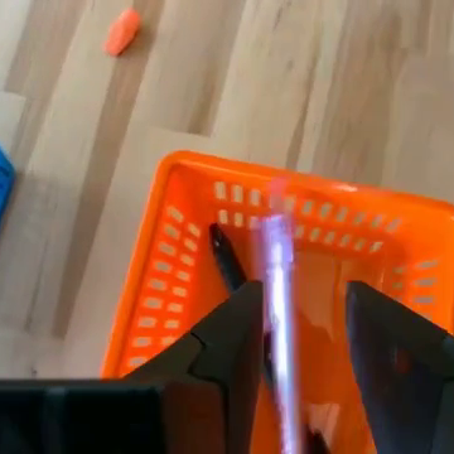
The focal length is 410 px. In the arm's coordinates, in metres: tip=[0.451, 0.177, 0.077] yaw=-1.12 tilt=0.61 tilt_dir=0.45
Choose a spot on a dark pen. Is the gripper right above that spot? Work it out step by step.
Dark pen: at (225, 256)
Where the gripper would land: (296, 318)
Offset right in the picture: about -0.032 m
Offset up in the picture: about 0.026 m
Picture right, in the arm's axes = (cos(yaw), sin(yaw)) = (cos(-1.12), sin(-1.12)) = (0.436, -0.900)
Picture up, in the arm's axes = (-sin(yaw), cos(yaw)) = (0.900, 0.436)
Move = offset right * picture right + offset up * picture up = -0.032 * (0.436, -0.900) + 0.026 * (0.900, 0.436) = (0.009, 0.040) m
Target = tip + move = (0.451, 0.177) + (0.009, 0.040) = (0.460, 0.217) m
Length of the move = sqrt(0.009^2 + 0.040^2) = 0.041 m
Lined up (within 0.02 m)? 0.041 >= 0.02, so no
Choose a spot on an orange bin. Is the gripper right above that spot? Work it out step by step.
Orange bin: at (183, 227)
Where the gripper would land: (296, 318)
Offset right in the picture: about -0.047 m
Offset up in the picture: about 0.034 m
Picture right, in the arm's axes = (cos(yaw), sin(yaw)) = (cos(-1.12), sin(-1.12)) = (0.436, -0.900)
Picture up, in the arm's axes = (-sin(yaw), cos(yaw)) = (0.900, 0.436)
Move = offset right * picture right + offset up * picture up = -0.047 * (0.436, -0.900) + 0.034 * (0.900, 0.436) = (0.010, 0.057) m
Target = tip + move = (0.451, 0.177) + (0.010, 0.057) = (0.461, 0.234) m
Length of the move = sqrt(0.010^2 + 0.057^2) = 0.058 m
Lined up (within 0.02 m)? 0.058 >= 0.02, so no
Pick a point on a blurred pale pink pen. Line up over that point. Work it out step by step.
Blurred pale pink pen: at (278, 284)
Where the gripper would land: (296, 318)
Offset right in the picture: about -0.008 m
Offset up in the picture: about 0.013 m
Picture right, in the arm's axes = (cos(yaw), sin(yaw)) = (cos(-1.12), sin(-1.12)) = (0.436, -0.900)
Picture up, in the arm's axes = (-sin(yaw), cos(yaw)) = (0.900, 0.436)
Move = offset right * picture right + offset up * picture up = -0.008 * (0.436, -0.900) + 0.013 * (0.900, 0.436) = (0.008, 0.013) m
Target = tip + move = (0.451, 0.177) + (0.008, 0.013) = (0.459, 0.190) m
Length of the move = sqrt(0.008^2 + 0.013^2) = 0.015 m
Lined up before the move (within 0.02 m)? 0.015 < 0.02, so yes
